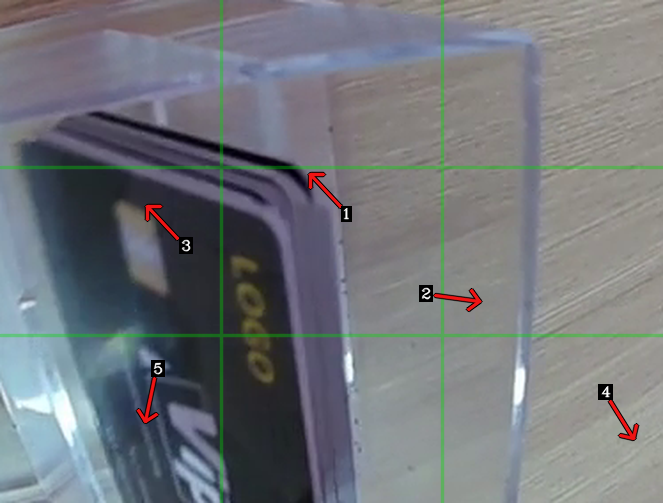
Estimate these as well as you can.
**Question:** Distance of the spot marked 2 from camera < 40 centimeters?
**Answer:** yes

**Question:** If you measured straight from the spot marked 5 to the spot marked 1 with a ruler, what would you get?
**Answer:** 6.5 centimeters

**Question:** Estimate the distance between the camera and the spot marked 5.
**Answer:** 11.5 centimeters

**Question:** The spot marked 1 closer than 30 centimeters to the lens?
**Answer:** yes

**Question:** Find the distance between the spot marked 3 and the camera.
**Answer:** 9.2 centimeters

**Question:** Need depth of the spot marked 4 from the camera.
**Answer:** 24.9 centimeters

